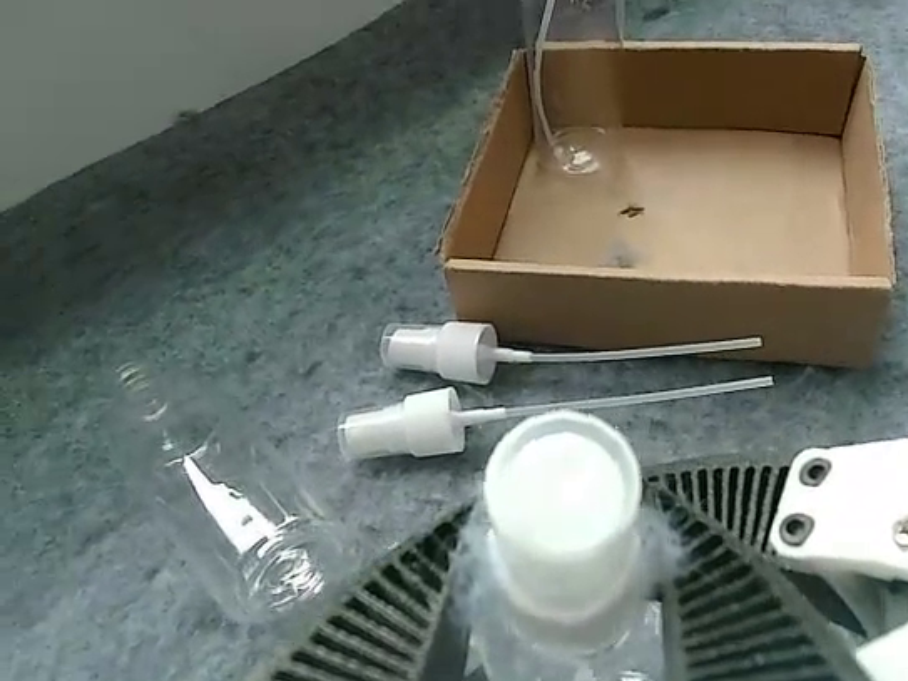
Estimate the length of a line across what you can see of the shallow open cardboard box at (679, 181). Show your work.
Actual span ≈ 15.2 cm
Opposite edges: (470, 169), (889, 194)
Apparent span = sqrt((889 - 470)^2 + (194 - 169)^2) = 420 px
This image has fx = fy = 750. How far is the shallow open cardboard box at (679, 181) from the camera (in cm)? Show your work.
Distance = focal length * actual span / apparent span = 750 * 15.2 / 420 = 27.1 cm
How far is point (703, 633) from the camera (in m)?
0.09
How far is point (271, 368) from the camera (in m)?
0.29
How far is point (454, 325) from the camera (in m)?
0.27
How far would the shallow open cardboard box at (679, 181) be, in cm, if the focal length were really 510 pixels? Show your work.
Distance = focal length * actual span / apparent span = 510 * 15.2 / 420 = 18.5 cm
